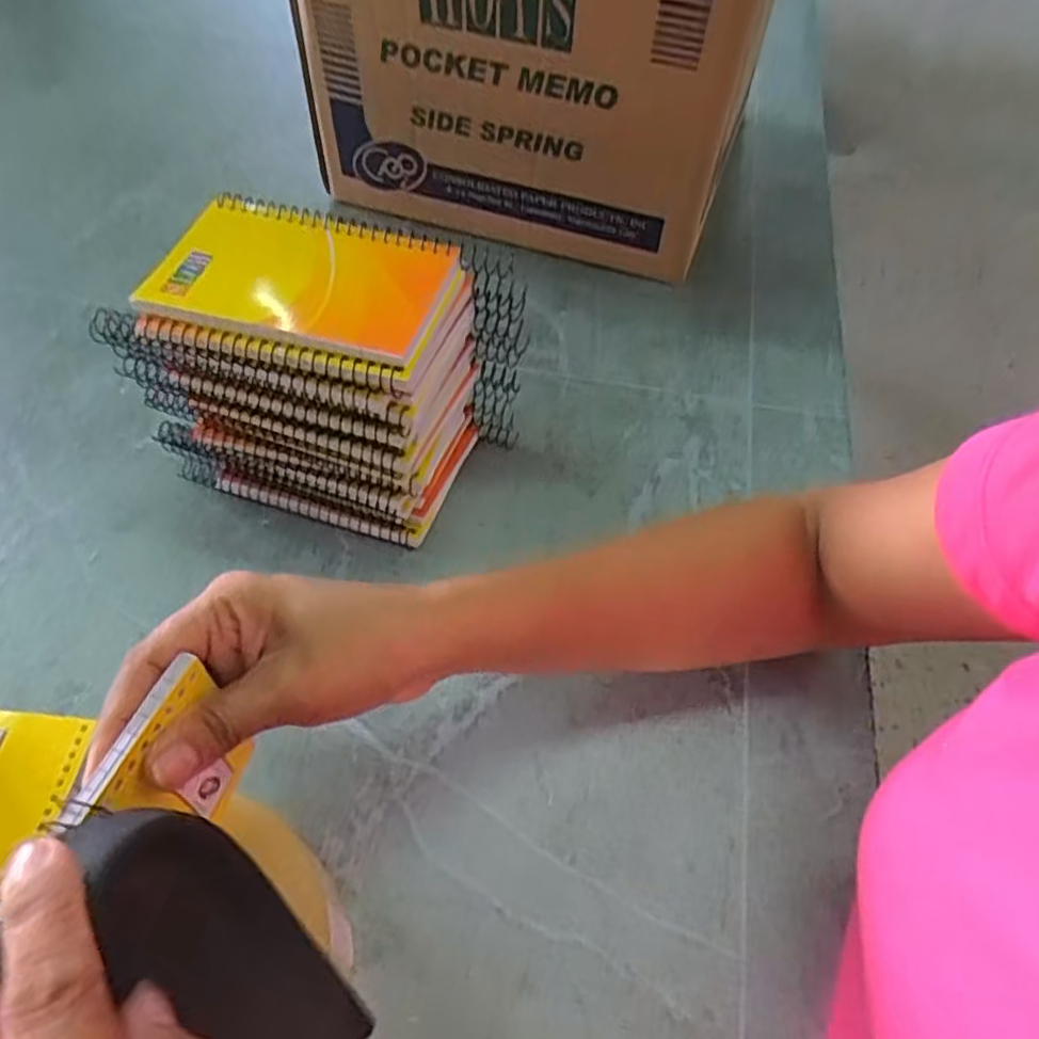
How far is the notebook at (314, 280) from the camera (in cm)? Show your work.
Opposite edges: (170, 251), (435, 310)
Real size ≈ 12.6 cm
Apparent size = sqrt((435 - 170)^2 + (310 - 251)^2) = 271 px
Focal length ≈ 740 px
Depth = focal length * real size / apparent size = 740 * 12.6 / 271 = 34.4 cm
